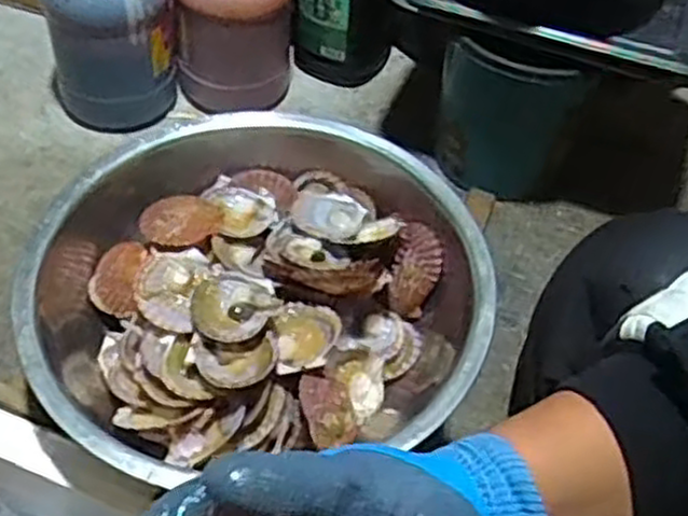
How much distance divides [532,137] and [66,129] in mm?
717

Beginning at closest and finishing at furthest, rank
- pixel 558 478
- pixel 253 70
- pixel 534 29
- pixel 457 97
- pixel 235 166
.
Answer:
pixel 558 478
pixel 235 166
pixel 534 29
pixel 457 97
pixel 253 70

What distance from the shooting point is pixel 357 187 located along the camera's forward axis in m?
0.812

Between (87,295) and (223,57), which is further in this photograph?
(223,57)

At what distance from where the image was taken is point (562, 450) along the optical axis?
37.4 cm

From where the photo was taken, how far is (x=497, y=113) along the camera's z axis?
3.906 ft

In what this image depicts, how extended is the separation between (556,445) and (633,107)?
1097 mm

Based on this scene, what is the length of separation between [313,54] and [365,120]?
5.50 inches

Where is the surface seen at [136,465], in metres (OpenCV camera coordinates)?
(-0.143, 0.143, 0.572)

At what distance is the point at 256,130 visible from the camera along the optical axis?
798 mm

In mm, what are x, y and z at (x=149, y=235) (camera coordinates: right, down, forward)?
(-171, -20, 724)

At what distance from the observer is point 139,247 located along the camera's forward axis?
2.406ft

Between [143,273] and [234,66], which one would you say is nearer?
[143,273]

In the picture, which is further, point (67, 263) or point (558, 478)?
point (67, 263)

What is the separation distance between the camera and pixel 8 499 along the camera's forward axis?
2.323ft

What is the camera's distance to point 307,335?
0.698m

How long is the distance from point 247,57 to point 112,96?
21.5cm

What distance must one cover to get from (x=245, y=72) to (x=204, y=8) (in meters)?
0.139

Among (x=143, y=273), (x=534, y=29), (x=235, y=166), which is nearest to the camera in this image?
(x=143, y=273)

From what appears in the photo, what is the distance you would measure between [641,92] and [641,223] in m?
0.942

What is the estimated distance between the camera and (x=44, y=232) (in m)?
0.698

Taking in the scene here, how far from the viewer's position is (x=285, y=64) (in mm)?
1332

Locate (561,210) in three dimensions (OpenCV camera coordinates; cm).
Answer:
(32.7, -7.2, 123.5)
